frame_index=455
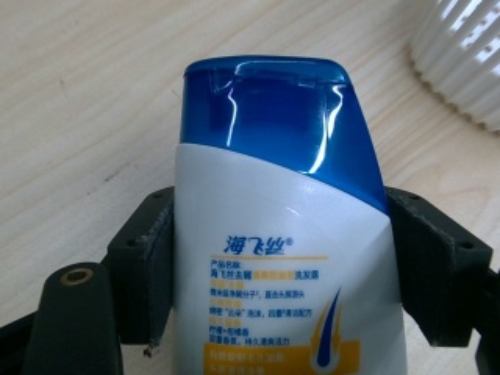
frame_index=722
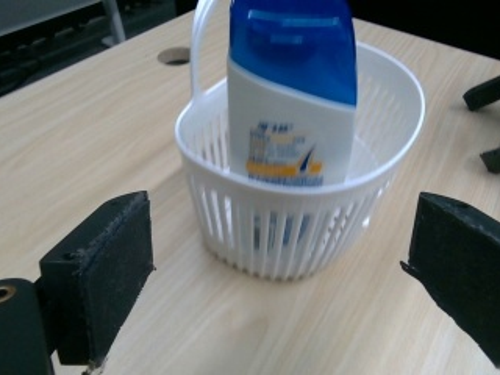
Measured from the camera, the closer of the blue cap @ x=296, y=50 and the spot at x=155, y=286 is the blue cap @ x=296, y=50.
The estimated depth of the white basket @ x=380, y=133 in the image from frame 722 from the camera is 9.6 inches.
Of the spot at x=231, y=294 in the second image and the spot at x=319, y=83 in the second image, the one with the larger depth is the spot at x=231, y=294 in the second image.
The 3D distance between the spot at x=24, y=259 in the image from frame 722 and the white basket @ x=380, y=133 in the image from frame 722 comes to 10.6 inches.
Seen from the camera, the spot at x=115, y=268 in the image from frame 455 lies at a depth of 2.7 inches.
